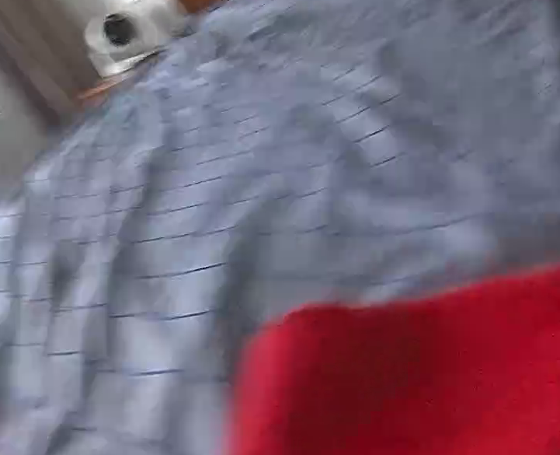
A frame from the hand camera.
Input: I'm wondering how far point 337,209 is from point 36,390.
a. 0.185 metres
b. 0.295 metres
Output: b
Input: Give the depth of point 337,209 relative to the camera.
a. 0.112 metres
b. 0.397 metres
c. 0.211 metres
d. 0.747 metres
Output: b
Input: Estimate the camera's range to point 205,34.
a. 1.268 metres
b. 0.772 metres
Output: a
Input: Camera-to-point 219,210 range?
a. 0.711 metres
b. 1.659 metres
c. 1.086 metres
d. 0.465 metres
Output: d
Input: i need the depth for point 36,390
a. 0.344 metres
b. 0.223 metres
Output: a
Input: depth of point 106,299
a. 0.771 metres
b. 1.459 metres
c. 0.408 metres
Output: c
Input: For this image, determine the depth of point 356,411.
a. 0.135 metres
b. 0.209 metres
Output: b
Input: Can you tell how far point 307,154 is from the camera?
a. 0.234 metres
b. 1.041 metres
c. 0.494 metres
d. 2.195 metres
Output: c
